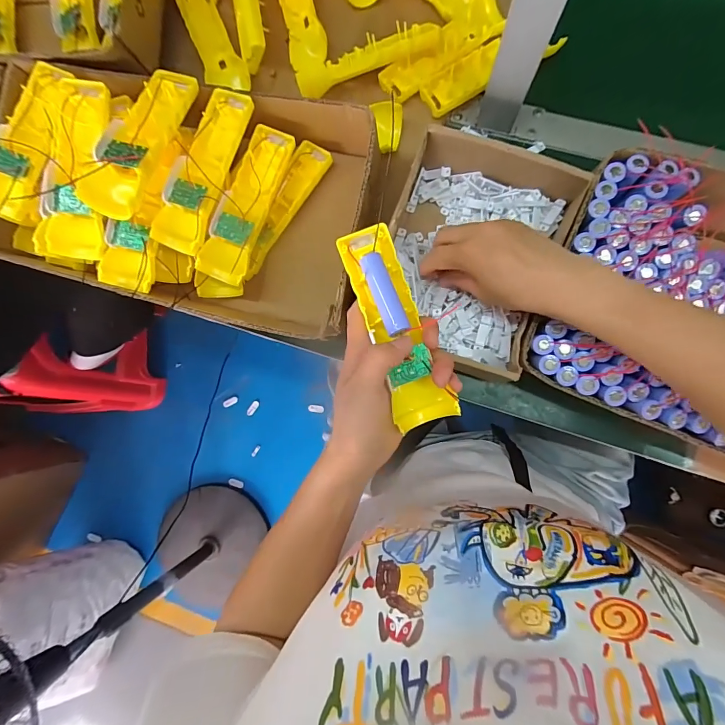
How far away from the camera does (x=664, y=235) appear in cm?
32.0

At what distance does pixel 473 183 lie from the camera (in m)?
0.391

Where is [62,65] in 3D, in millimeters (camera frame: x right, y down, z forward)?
(-319, -316, 388)

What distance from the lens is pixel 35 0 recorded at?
1.467 ft

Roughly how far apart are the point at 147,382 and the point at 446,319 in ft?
3.605

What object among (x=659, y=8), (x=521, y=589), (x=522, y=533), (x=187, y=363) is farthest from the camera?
(x=187, y=363)

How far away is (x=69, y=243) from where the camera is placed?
14.24 inches

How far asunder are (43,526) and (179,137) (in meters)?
1.376

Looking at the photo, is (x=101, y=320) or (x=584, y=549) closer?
(x=584, y=549)

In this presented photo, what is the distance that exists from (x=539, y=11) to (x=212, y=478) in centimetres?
121.1

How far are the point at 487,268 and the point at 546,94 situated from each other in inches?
16.78

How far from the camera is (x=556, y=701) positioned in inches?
6.28

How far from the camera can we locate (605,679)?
0.168 m

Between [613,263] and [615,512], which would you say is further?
[615,512]

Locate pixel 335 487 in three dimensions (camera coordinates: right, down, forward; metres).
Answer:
(-0.021, 0.097, 0.283)

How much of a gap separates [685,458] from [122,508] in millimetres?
1525

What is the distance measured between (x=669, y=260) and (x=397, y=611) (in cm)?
35.9

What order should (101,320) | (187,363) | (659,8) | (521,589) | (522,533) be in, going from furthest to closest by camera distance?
1. (187,363)
2. (101,320)
3. (659,8)
4. (522,533)
5. (521,589)

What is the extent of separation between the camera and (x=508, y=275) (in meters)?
0.305

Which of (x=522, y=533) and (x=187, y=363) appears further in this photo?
(x=187, y=363)

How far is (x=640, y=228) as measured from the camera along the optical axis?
32.5 centimetres

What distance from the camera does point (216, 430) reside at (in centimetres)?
113.6

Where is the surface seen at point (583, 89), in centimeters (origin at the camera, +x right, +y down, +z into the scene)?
(31.4, -38.7, 51.8)
